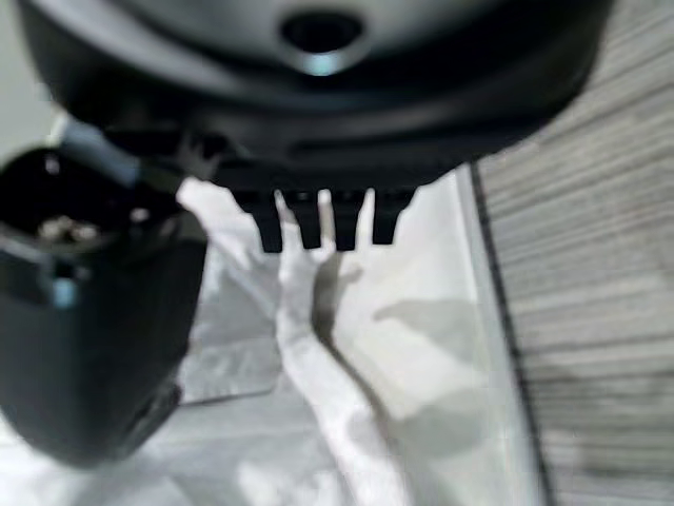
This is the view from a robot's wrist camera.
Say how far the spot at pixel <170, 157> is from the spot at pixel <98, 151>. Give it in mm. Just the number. 14
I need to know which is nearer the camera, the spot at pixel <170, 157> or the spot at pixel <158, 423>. spot at pixel <170, 157>
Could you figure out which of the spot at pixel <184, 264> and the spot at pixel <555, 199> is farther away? spot at pixel <555, 199>
